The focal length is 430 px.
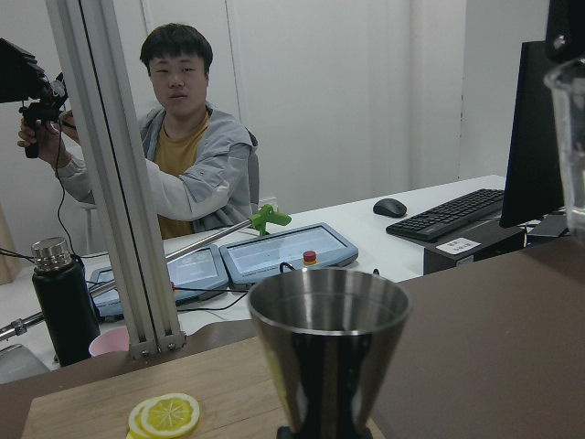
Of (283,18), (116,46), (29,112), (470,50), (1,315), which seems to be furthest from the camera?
(283,18)

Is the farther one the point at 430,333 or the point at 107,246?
the point at 430,333

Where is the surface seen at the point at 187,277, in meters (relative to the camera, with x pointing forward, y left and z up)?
(0.930, 0.230, -0.122)

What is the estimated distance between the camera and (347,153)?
2.76m

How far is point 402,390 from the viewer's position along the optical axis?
1.525ft

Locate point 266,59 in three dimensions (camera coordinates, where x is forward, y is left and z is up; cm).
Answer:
(241.0, 15.0, 91.9)

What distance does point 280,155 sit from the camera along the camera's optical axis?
8.569 ft

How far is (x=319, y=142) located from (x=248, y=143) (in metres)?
1.40

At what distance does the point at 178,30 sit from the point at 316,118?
1.54 meters

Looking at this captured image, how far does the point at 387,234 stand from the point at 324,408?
1.02 m

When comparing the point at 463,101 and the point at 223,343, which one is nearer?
the point at 223,343

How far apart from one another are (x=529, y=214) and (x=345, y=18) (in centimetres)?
206.0

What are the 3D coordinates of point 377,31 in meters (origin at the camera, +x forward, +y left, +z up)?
(2.512, -0.502, 1.126)

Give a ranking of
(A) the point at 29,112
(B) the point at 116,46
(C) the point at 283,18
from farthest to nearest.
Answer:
(C) the point at 283,18, (A) the point at 29,112, (B) the point at 116,46

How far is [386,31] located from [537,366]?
2.37 meters

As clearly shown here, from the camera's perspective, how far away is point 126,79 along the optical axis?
44.9 centimetres

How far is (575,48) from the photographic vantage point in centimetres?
18.0

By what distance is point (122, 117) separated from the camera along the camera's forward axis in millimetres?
462

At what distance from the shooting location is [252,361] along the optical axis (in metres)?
0.51

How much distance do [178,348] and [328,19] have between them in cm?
234.9

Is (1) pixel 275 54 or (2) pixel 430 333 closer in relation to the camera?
(2) pixel 430 333

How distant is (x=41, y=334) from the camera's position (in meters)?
0.80

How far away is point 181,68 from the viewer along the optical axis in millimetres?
1175
